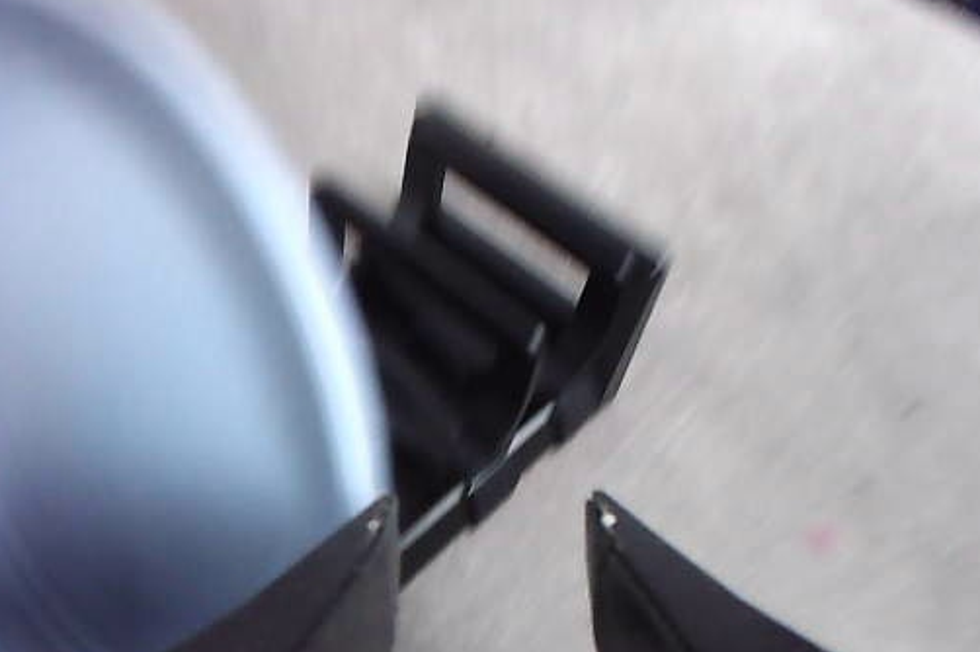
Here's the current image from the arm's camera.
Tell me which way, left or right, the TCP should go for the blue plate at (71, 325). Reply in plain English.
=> The blue plate at (71, 325) is positioned to the gripper's left.
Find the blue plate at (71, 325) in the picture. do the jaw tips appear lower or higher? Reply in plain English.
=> In the picture, the jaw tips appear lower than the blue plate at (71, 325).
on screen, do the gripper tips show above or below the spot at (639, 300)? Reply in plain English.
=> The gripper tips appear below the spot at (639, 300) in the 2D image.
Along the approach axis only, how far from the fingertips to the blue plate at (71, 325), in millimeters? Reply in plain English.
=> The axial distance from the jaws to the blue plate at (71, 325) is 96 millimeters.
